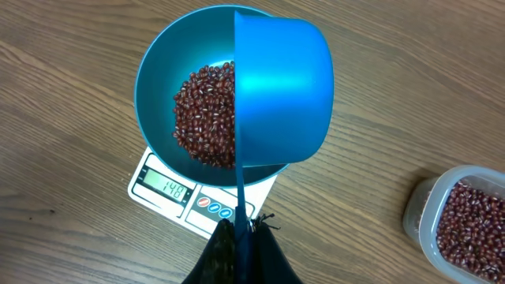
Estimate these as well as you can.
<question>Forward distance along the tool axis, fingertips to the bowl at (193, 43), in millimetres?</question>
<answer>211 millimetres</answer>
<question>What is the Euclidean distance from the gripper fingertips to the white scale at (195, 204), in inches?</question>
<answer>8.8 inches</answer>
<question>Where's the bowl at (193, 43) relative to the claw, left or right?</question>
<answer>left</answer>
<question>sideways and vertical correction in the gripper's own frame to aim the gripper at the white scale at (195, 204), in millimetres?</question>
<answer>left 67 millimetres; down 124 millimetres</answer>
